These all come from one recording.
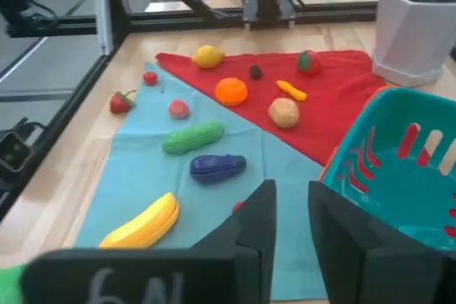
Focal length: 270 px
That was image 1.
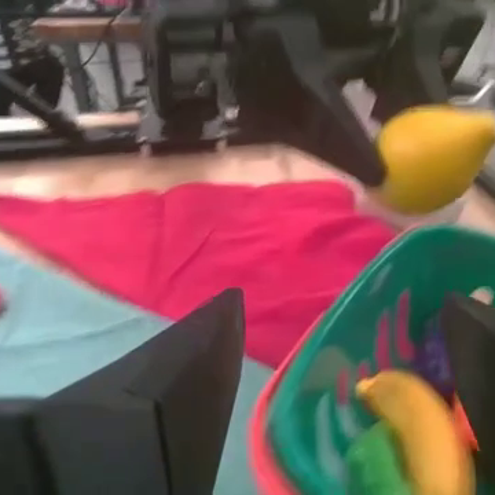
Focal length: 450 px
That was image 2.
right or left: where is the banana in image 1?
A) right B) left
B) left
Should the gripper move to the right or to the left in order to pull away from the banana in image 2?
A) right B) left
B) left
